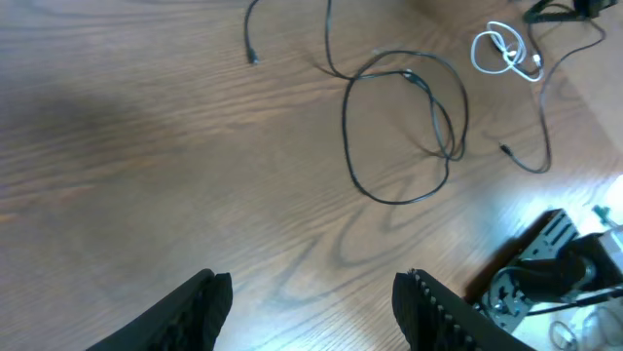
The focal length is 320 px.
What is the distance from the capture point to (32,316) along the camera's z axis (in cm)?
30.4

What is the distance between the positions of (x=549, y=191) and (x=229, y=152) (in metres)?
0.64

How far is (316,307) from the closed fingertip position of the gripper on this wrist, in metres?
0.34

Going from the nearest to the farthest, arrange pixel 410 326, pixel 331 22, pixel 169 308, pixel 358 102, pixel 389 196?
pixel 169 308, pixel 410 326, pixel 389 196, pixel 358 102, pixel 331 22

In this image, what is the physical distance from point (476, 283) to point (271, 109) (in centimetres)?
42.4

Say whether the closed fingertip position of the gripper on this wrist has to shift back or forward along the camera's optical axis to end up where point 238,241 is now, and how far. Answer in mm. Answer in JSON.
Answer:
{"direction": "forward", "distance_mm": 299}

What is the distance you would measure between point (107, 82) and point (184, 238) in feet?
0.73

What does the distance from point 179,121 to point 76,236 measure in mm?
176

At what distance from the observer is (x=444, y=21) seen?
2.258 feet

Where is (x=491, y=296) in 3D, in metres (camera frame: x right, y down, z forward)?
(0.267, 0.182, 0.472)

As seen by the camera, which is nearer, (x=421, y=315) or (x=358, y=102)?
(x=421, y=315)

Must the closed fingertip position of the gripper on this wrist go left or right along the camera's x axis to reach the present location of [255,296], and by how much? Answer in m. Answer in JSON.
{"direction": "left", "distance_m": 0.070}

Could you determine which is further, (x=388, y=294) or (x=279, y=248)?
(x=388, y=294)

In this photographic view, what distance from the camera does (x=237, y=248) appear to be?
391 mm

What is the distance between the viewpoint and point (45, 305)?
12.20 inches

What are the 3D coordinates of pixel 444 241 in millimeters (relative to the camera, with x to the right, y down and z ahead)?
(210, 105, 507)

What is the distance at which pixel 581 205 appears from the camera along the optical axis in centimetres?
66.3

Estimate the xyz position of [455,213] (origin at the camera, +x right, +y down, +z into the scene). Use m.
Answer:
(0.239, 0.063, 0.534)

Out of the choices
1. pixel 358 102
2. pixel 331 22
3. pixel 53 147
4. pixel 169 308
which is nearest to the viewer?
pixel 169 308

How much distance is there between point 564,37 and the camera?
2.554 ft

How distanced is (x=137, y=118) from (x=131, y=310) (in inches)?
8.90

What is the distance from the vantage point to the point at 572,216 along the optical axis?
2.109 feet

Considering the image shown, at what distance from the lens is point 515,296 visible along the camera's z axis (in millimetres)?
486

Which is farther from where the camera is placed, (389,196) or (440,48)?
(440,48)

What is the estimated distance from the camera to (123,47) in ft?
1.37

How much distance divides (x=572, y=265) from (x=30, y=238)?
639 mm

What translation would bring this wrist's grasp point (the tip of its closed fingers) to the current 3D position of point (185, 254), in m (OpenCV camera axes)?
(-0.149, 0.059, 0.273)
